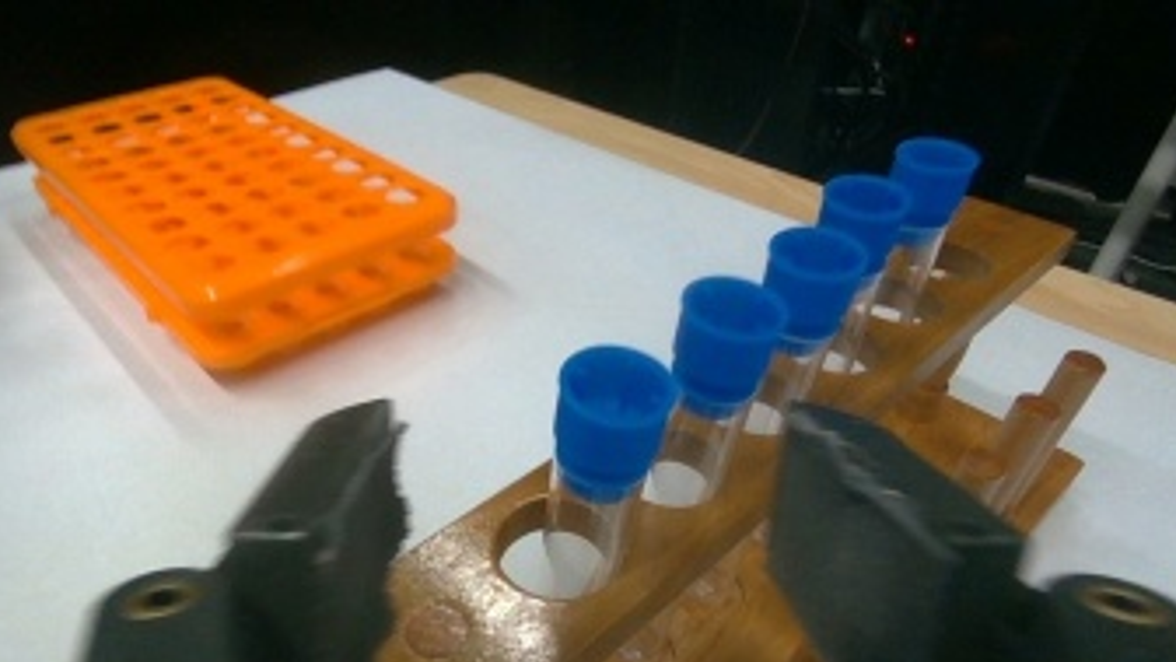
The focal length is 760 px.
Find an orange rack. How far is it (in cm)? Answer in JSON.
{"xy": [267, 232], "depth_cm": 31.1}
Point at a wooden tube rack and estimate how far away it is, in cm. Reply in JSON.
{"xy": [491, 649], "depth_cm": 11.8}
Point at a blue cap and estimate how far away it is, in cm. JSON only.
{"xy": [617, 387], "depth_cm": 10.8}
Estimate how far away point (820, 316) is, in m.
0.132
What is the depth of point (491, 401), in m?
0.299
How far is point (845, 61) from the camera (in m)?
1.677
